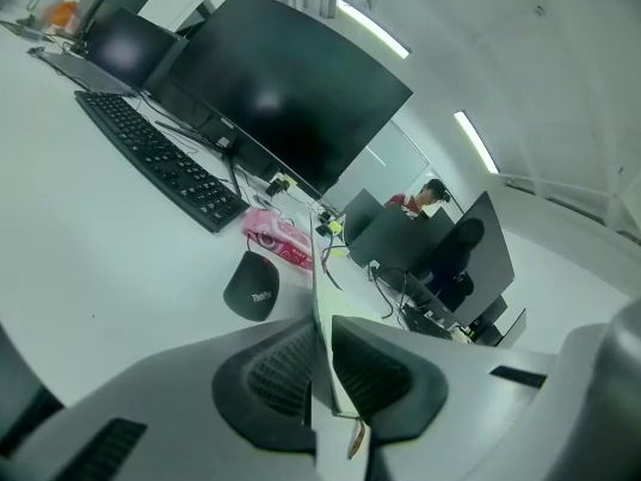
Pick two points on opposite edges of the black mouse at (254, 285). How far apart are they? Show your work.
Physical size ~ 5.3 cm
Edge pixels: (233, 274), (277, 297)
Size in pixels = sqrt((277 - 233)**2 + (297 - 274)**2) = 50 px
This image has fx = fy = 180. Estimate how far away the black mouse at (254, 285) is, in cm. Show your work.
Depth = focal length * physical size / size in pixels = 180 * 5.3 / 50 = 19.1 cm
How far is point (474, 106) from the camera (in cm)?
247.1
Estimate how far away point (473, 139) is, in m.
2.31
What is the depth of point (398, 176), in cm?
326.2
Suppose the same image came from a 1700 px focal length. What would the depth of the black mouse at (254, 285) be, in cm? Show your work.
Depth = focal length * physical size / size in pixels = 1700 * 5.3 / 50 = 180.2 cm
